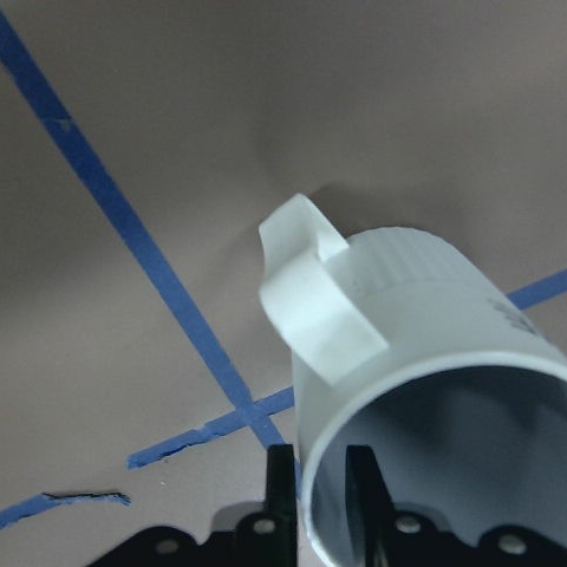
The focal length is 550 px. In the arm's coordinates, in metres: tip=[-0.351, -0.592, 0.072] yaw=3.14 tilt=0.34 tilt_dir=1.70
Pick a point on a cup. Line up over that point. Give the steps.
Cup: at (418, 365)
Going straight down, the gripper lands at: (318, 481)
Gap right in the image ≈ 0.018 m
Gap up in the image ≈ 0.054 m
Image right, in the arm's axes = (cos(yaw), sin(yaw)) = (cos(3.14), sin(3.14)) = (-1.000, 0.002)
Image up, in the arm's axes = (-sin(yaw), cos(yaw)) = (-0.002, -1.000)
Move = gap right × image right + gap up × image up = 0.018 × (-1.000, 0.002) + 0.054 × (-0.002, -1.000) = (-0.018, -0.054) m
Goal = tip + move = (-0.351, -0.592) + (-0.018, -0.054) = (-0.369, -0.646) m
Length of the move = √((-0.018)² + (-0.054)²) = 0.057 m
Lined up before moving (within 0.02 m)? 0.057 ≥ 0.02, so no
